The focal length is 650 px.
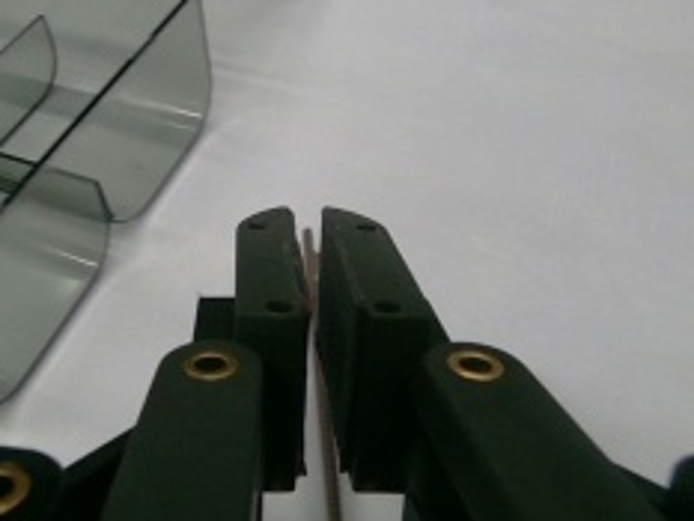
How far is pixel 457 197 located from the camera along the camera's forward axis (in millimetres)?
185

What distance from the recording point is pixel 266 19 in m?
0.237

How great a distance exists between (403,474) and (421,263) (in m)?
0.094

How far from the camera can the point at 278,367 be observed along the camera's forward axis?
0.077 meters

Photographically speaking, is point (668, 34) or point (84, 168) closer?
point (84, 168)

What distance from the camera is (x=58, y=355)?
5.95 inches

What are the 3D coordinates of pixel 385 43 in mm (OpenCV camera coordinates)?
(13, -76, 228)

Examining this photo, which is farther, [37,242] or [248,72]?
[248,72]

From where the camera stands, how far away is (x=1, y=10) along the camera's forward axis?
201mm

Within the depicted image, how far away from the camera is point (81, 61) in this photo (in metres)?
0.209

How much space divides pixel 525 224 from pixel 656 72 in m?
0.081

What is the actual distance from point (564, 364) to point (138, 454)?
0.120m

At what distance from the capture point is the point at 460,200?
0.604ft

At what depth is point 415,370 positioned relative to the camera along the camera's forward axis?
75 millimetres

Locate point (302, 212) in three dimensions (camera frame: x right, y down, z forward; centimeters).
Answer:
(-1.3, -1.3, 18.1)

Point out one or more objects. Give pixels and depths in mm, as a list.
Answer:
- thin brown stick (332,501): 132 mm

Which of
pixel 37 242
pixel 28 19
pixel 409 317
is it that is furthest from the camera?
pixel 28 19

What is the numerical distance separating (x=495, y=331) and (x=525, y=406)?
0.094 meters
